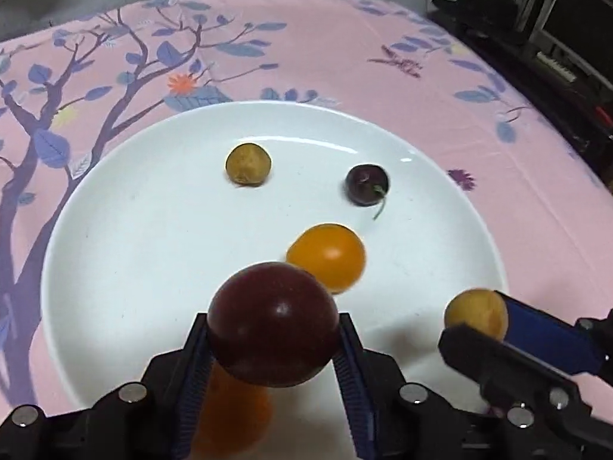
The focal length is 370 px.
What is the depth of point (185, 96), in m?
0.292
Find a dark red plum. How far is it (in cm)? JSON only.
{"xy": [273, 325], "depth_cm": 10.0}
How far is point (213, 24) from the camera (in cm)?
39.0
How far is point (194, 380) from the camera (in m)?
0.092
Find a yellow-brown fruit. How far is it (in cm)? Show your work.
Position in the image: (247, 164)
Edges: (228, 155), (268, 175)
Apparent size = √((268 − 228)² + (175 − 155)²) = 45 px
Actual size ≈ 2.9 cm
Distance from the camera = focal length × actual size ÷ apparent size = 370 × 2.9 ÷ 45 = 23.8 cm
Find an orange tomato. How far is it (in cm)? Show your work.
Position in the image: (327, 257)
Edges: (302, 233), (360, 276)
Apparent size = √((360 − 302)² + (276 − 233)²) = 72 px
Actual size ≈ 3.6 cm
Distance from the camera = focal length × actual size ÷ apparent size = 370 × 3.6 ÷ 72 = 18.5 cm
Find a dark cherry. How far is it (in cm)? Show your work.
Position in the image: (367, 182)
Edges: (366, 164), (366, 206)
Apparent size = 206 − 164 = 42 px
Actual size ≈ 2.8 cm
Distance from the camera = focal length × actual size ÷ apparent size = 370 × 2.8 ÷ 42 = 24.7 cm
